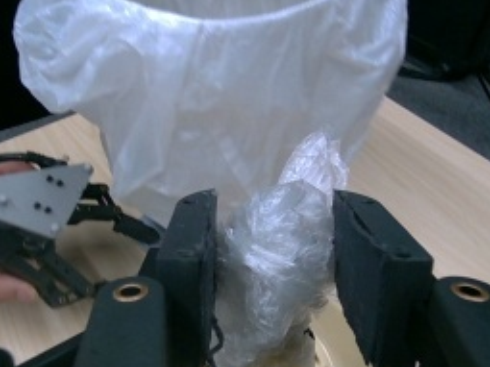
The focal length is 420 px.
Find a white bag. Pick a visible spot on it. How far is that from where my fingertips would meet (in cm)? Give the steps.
Where the fingertips would meet: at (270, 227), depth ~ 11.2 cm
White bag: at (214, 58), depth ~ 21.7 cm
Forward = object depth - fingertip depth = 21.7 - 11.2 = 10.5 cm
Right of the fingertips ~ -2.1 cm
Down from the fingertips ~ -8.0 cm
Total distance = sqrt(forward**2 + right**2 + down**2) = sqrt(10.5**2 + (-2.1)**2 + (-8.0)**2) = 13.4 cm
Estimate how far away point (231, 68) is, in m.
0.221
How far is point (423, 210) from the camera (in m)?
0.435
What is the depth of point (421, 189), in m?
0.455
